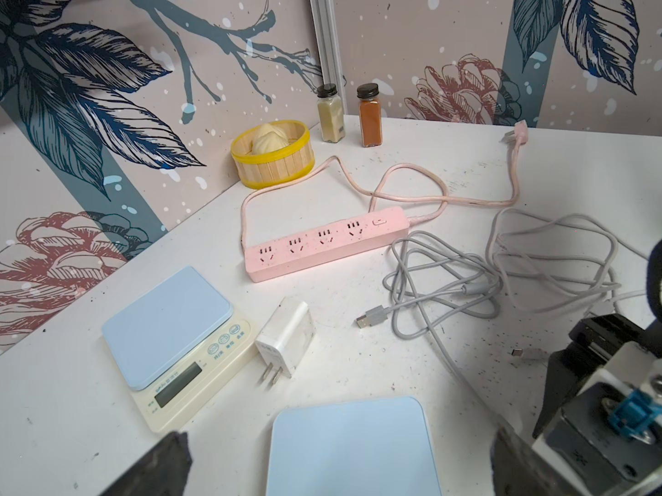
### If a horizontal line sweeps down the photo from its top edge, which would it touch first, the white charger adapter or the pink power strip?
The pink power strip

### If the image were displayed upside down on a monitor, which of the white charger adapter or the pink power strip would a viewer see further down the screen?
The pink power strip

